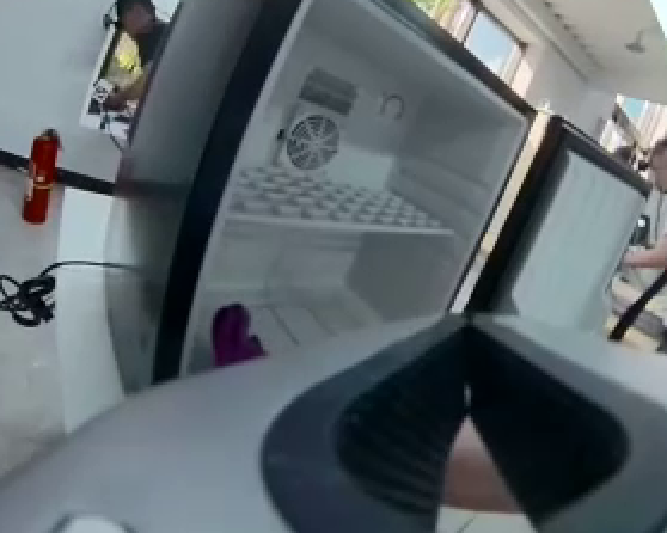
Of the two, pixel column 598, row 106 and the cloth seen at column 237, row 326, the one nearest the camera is the cloth seen at column 237, row 326.
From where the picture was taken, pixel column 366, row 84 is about 0.5 m away.
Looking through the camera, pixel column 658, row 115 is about 2.5 m away.
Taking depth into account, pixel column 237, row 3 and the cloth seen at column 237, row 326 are 0.3 m apart.
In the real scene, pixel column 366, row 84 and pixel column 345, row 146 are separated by 0.1 m, point to point.
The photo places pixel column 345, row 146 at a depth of 0.5 m.
